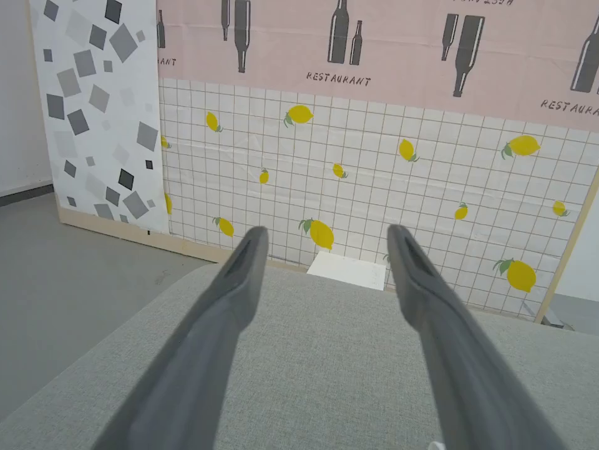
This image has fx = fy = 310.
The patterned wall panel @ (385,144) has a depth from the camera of 84 centimeters.
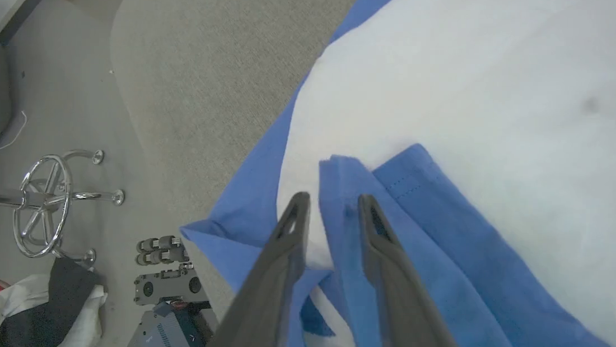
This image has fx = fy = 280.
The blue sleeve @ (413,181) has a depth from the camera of 13 centimeters.
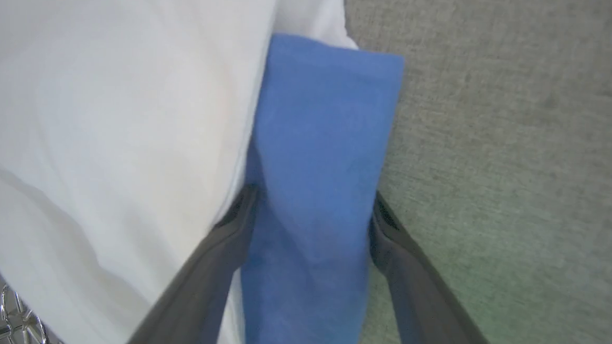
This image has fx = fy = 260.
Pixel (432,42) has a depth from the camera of 8 centimeters.
